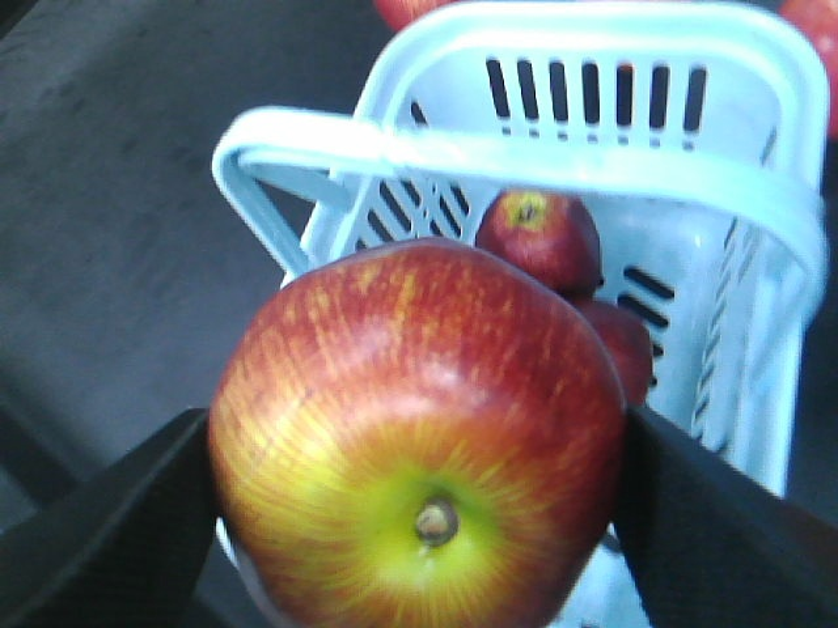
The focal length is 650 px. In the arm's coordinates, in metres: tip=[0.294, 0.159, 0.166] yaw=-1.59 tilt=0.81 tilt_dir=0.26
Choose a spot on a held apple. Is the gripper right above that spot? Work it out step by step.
Held apple: at (419, 438)
Spot straight below the gripper: (416, 457)
Gap right in the picture ~ 0.007 m
Gap up in the picture ~ -0.001 m
Picture right, in the arm's axes = (cos(yaw), sin(yaw)) = (cos(-1.59), sin(-1.59)) = (-0.019, -1.000)
Picture up, in the arm's axes = (-sin(yaw), cos(yaw)) = (1.000, -0.019)
Move = gap right * picture right + gap up * picture up = 0.007 * (-0.019, -1.000) + (-0.001) * (1.000, -0.019) = (-0.001, -0.007) m
New position = tip + move = (0.294, 0.159) + (-0.001, -0.007) = (0.293, 0.152) m
Length of the move = sqrt((-0.001)**2 + (-0.007)**2) = 0.007 m
Lined up (within 0.02 m)? 0.007 < 0.02, so yes
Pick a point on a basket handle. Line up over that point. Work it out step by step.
Basket handle: at (524, 157)
Spot straight below the gripper: (416, 457)
Gap right in the picture ~ 0.022 m
Gap up in the picture ~ 0.081 m
Picture right, in the arm's axes = (cos(yaw), sin(yaw)) = (cos(-1.59), sin(-1.59)) = (-0.019, -1.000)
Picture up, in the arm's axes = (-sin(yaw), cos(yaw)) = (1.000, -0.019)
Move = gap right * picture right + gap up * picture up = 0.022 * (-0.019, -1.000) + 0.081 * (1.000, -0.019) = (0.081, -0.024) m
New position = tip + move = (0.294, 0.159) + (0.081, -0.024) = (0.375, 0.135) m
Length of the move = sqrt(0.081**2 + (-0.024)**2) = 0.084 m
Lined up before moving (within 0.02 m)? 0.084 >= 0.02, so no
